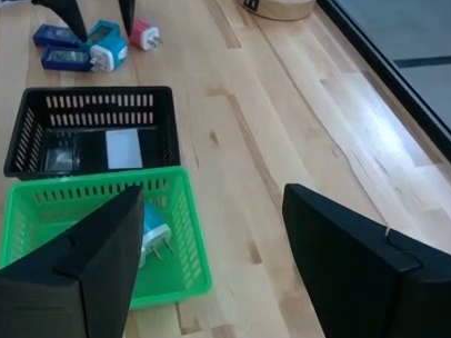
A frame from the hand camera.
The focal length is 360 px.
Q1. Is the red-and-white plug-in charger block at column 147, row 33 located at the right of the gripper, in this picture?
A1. nope

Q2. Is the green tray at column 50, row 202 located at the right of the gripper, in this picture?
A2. nope

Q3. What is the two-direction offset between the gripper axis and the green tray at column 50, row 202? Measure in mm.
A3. left: 133, down: 107

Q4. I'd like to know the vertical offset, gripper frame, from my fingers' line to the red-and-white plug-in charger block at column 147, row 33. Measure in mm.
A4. up: 21

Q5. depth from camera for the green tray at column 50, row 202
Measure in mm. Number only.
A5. 321

